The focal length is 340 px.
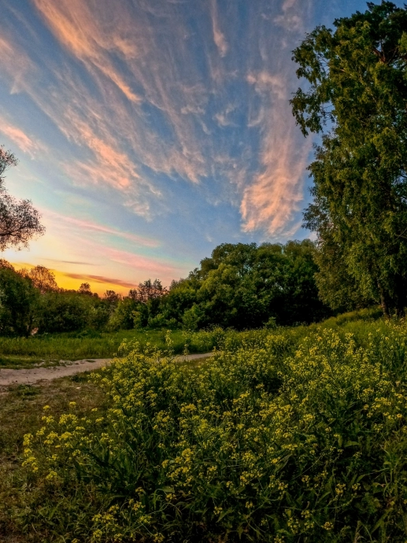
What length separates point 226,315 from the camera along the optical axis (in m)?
31.4

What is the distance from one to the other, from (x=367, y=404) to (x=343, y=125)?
18759 mm

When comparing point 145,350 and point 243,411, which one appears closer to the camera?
point 243,411

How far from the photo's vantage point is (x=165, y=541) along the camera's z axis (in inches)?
122

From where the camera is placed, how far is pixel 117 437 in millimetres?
4363

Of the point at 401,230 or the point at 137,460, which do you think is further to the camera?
the point at 401,230

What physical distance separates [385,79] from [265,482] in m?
19.1

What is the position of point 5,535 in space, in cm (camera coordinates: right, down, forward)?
(-192, 257, 333)

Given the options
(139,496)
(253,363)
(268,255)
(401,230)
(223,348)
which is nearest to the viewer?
(139,496)

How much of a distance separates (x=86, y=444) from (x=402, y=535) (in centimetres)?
328

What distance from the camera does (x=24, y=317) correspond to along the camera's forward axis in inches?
933

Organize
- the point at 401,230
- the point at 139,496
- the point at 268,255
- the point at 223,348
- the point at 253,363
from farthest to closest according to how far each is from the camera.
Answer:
the point at 268,255 → the point at 401,230 → the point at 223,348 → the point at 253,363 → the point at 139,496

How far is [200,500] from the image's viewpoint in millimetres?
3172

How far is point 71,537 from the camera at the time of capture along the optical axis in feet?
10.8

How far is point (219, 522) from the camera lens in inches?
128

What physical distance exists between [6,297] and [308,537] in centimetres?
2305

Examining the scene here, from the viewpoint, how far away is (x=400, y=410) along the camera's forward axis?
400cm

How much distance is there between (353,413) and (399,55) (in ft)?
72.0

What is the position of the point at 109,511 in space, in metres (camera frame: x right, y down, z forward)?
(-0.87, 2.22, 3.17)

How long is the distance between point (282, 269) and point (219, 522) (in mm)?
39115

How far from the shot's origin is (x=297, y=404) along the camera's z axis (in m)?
4.59

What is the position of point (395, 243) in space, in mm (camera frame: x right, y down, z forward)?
(10246, -1491, 18250)
